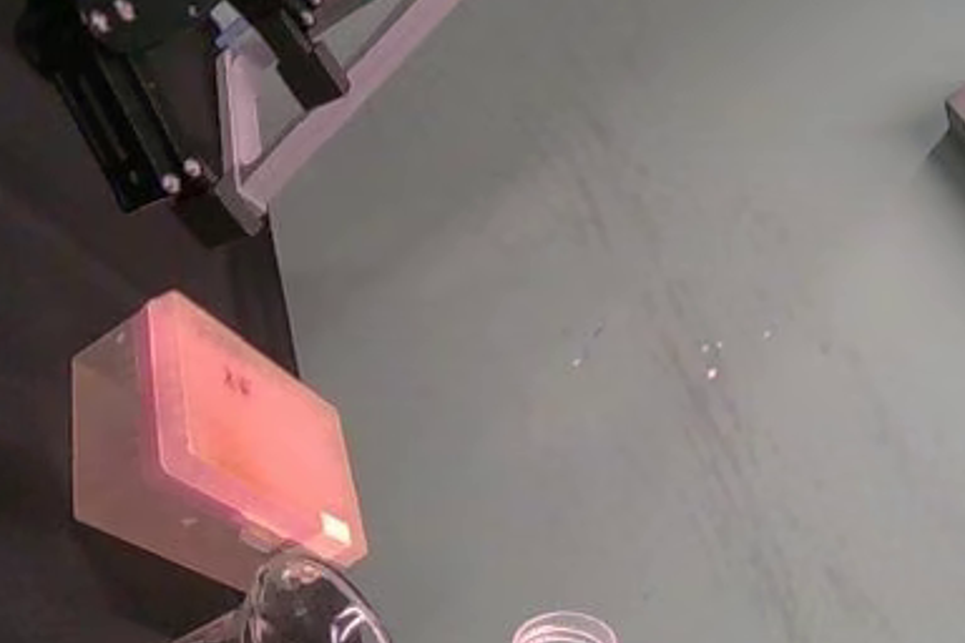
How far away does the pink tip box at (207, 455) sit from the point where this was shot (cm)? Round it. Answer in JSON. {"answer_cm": 36}
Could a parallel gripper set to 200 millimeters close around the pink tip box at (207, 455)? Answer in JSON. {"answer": true}
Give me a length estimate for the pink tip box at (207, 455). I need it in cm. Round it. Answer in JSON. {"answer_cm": 14}
